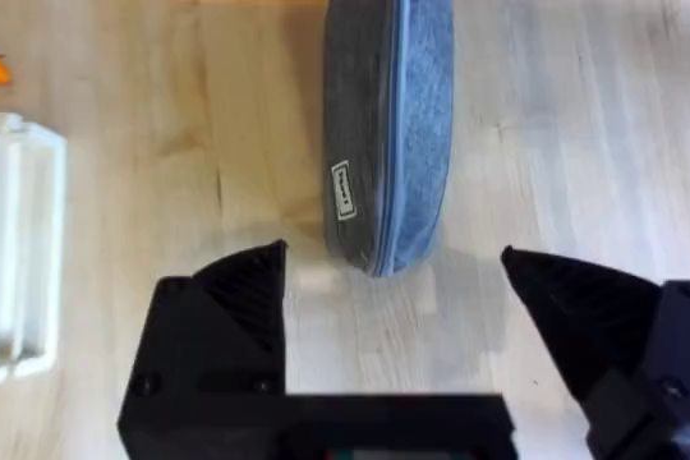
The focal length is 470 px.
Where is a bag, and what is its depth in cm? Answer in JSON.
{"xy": [390, 38], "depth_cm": 22.7}
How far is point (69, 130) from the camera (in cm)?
37.8
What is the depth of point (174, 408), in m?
0.10
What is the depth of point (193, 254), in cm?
35.8
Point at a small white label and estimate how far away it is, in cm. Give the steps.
Location: (345, 205)
Edges: (339, 164), (347, 219)
Size in the image = sqrt((347 - 339)**2 + (219 - 164)**2) = 56 px
Real size ~ 3.4 cm
Distance = focal length * real size / size in the image = 470 * 3.4 / 56 = 28.5 cm
